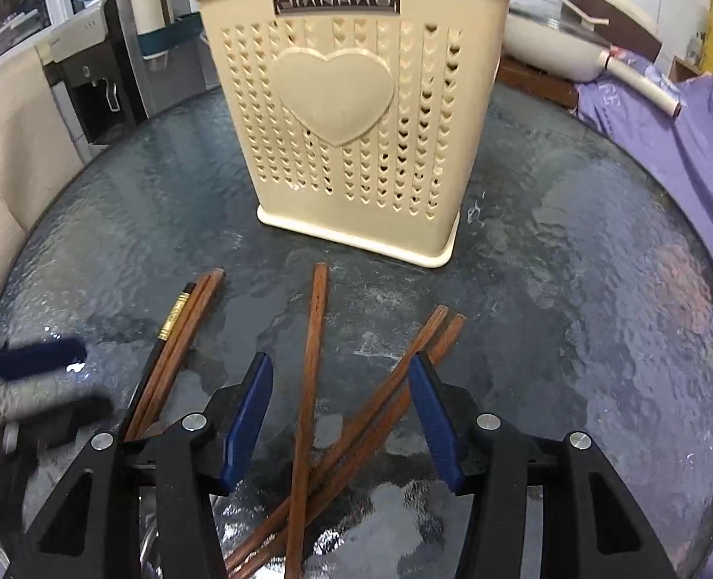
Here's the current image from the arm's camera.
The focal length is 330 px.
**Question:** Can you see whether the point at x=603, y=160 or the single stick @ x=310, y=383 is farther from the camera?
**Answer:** point at x=603, y=160

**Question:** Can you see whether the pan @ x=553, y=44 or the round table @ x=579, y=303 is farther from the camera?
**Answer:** pan

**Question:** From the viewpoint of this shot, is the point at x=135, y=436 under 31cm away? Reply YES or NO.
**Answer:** YES

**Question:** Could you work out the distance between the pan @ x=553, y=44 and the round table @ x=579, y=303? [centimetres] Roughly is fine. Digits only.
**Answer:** 56

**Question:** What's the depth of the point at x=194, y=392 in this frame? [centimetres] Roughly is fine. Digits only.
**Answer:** 15

